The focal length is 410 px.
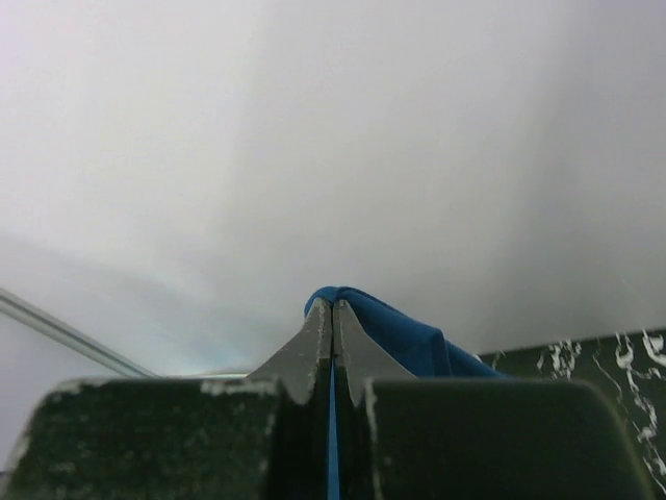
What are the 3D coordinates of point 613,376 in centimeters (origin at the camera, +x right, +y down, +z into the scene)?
(39.1, 17.3, 57.1)

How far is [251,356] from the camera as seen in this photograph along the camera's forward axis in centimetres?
83.7

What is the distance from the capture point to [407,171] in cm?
43.4

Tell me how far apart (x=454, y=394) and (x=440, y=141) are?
0.399 metres

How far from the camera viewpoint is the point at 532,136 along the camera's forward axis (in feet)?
1.258

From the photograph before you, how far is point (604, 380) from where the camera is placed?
57.5 centimetres

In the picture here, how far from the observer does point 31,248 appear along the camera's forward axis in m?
0.642

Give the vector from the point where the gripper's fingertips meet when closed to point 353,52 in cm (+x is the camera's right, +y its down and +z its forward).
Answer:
(1.6, -19.3, 20.0)

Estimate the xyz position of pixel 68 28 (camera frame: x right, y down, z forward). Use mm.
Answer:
(-246, -207, 369)

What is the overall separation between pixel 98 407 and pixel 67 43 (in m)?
0.469

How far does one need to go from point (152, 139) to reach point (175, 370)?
2.183ft

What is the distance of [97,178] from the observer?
19.90 inches

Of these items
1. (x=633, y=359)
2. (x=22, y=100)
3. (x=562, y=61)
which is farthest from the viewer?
(x=633, y=359)

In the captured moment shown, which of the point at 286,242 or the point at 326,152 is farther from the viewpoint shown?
the point at 286,242

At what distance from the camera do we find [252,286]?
0.638 meters

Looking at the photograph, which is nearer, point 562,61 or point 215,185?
point 562,61

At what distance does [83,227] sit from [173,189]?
186 millimetres

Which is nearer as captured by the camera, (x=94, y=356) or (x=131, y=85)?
(x=131, y=85)

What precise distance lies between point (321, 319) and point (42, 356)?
931 millimetres

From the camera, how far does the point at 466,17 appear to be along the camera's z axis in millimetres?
316

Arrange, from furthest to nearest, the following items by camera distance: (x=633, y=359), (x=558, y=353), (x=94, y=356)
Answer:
(x=94, y=356), (x=558, y=353), (x=633, y=359)

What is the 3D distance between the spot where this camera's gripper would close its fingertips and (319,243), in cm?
39.1

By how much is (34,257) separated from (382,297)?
0.568 metres

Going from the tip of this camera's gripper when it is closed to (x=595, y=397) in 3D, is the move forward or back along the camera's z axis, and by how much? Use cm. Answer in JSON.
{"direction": "back", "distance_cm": 11.6}

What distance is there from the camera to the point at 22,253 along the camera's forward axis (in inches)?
25.83

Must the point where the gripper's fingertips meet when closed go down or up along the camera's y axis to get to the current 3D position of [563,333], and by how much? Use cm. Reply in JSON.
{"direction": "down", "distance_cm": 10.3}

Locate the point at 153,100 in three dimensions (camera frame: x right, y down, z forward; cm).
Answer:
(-18.7, -15.7, 41.2)
